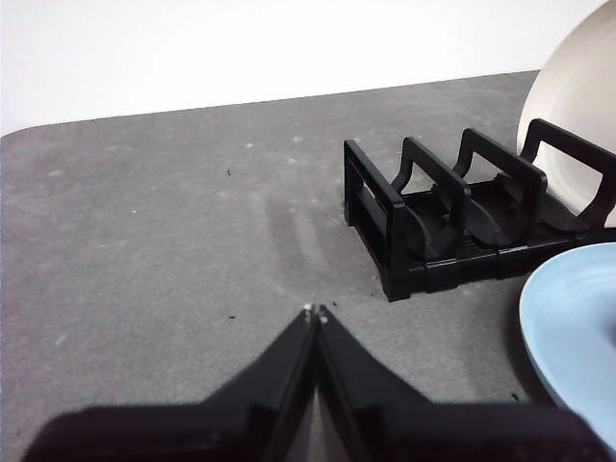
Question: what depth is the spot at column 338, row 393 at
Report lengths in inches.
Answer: 3.3 in.

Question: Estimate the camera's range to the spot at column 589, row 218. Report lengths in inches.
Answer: 13.1 in.

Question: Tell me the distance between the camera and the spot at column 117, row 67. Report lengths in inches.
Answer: 27.0 in.

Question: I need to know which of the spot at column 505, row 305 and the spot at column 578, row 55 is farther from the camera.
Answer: The spot at column 578, row 55.

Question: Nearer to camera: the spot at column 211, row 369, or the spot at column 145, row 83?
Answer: The spot at column 211, row 369.

